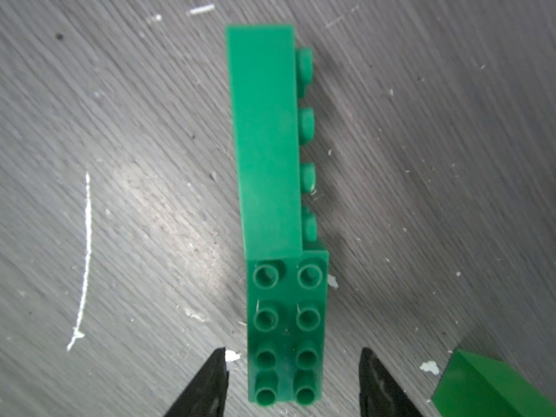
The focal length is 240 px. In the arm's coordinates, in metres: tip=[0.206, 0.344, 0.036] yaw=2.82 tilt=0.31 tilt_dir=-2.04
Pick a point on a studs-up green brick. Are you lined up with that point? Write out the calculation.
Studs-up green brick: pixel (287, 328)
Spot straight below the gripper: (299, 359)
Gap right in the image ≈ -0.006 m
Gap up in the image ≈ 0.014 m
Image right, in the arm's axes = (cos(yaw), sin(yaw)) = (cos(2.82), sin(2.82)) = (-0.949, 0.316)
Image up, in the arm's axes = (-sin(yaw), cos(yaw)) = (-0.316, -0.949)
Move = gap right × image right + gap up × image up = -0.006 × (-0.949, 0.316) + 0.014 × (-0.316, -0.949) = (0.001, -0.015) m
Target = tip + move = (0.206, 0.344) + (0.001, -0.015) = (0.207, 0.329) m
Length of the move = √(0.001² + (-0.015)²) = 0.015 m
Lined up (within 0.02 m)? 0.015 < 0.02, so yes
